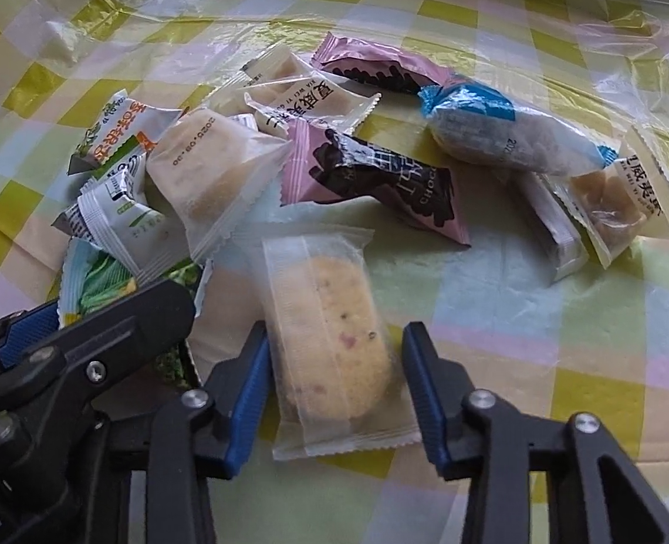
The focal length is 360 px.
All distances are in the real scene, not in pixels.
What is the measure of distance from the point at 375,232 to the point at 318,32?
188mm

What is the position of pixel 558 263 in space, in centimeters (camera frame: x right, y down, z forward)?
(9.6, -0.2, 13.4)

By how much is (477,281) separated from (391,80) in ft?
0.407

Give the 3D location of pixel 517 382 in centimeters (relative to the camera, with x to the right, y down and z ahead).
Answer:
(6.9, 4.3, 12.0)

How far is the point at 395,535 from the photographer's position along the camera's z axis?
97 mm

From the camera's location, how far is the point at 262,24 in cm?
24.3

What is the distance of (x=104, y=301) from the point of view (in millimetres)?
100

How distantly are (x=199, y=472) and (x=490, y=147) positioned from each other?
0.142 meters

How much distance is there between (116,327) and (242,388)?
0.115 feet

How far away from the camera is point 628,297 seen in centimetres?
13.2

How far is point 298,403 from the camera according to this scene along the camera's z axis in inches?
4.00

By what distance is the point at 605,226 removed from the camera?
0.136 metres

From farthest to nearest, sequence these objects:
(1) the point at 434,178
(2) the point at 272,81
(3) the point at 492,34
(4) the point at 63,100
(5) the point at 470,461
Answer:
(3) the point at 492,34 → (4) the point at 63,100 → (2) the point at 272,81 → (1) the point at 434,178 → (5) the point at 470,461

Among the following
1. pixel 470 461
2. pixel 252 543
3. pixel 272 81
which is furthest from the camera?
pixel 272 81

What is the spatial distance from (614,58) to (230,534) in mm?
457

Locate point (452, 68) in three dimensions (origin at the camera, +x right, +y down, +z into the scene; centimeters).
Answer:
(8.1, -13.8, 20.9)

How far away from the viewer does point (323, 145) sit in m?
0.128

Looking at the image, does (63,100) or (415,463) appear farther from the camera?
(63,100)

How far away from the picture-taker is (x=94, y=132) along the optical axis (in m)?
0.141

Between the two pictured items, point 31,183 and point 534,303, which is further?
point 31,183

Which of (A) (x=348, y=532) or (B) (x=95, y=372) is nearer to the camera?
(B) (x=95, y=372)

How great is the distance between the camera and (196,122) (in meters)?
0.134
